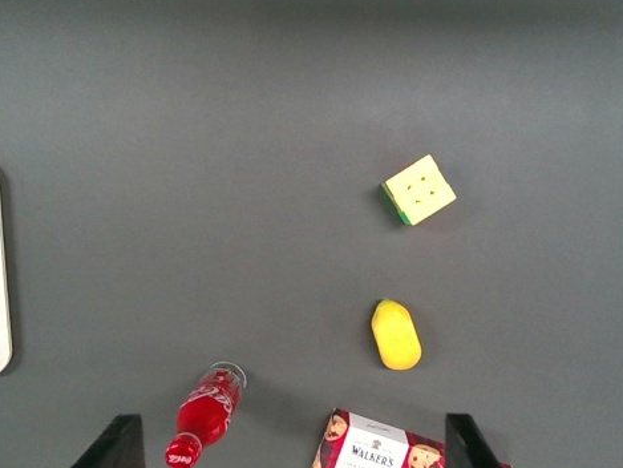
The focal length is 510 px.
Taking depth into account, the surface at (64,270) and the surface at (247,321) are 0.232 meters apart.
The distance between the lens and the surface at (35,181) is 0.618 meters.
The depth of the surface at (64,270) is 0.625 meters.
